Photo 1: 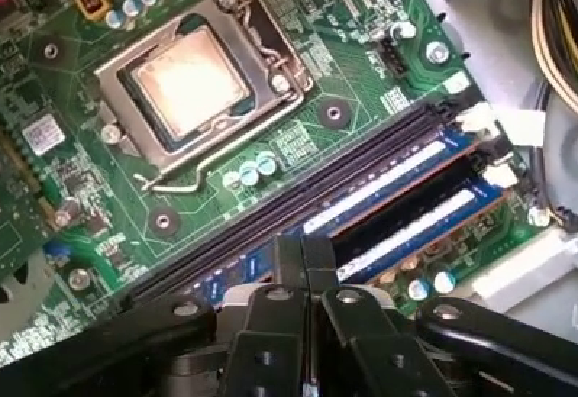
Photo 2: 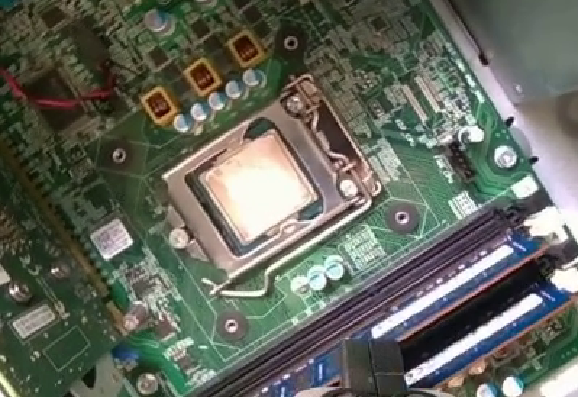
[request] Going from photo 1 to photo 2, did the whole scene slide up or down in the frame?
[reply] Down.
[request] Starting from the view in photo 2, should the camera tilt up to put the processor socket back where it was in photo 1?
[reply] No.
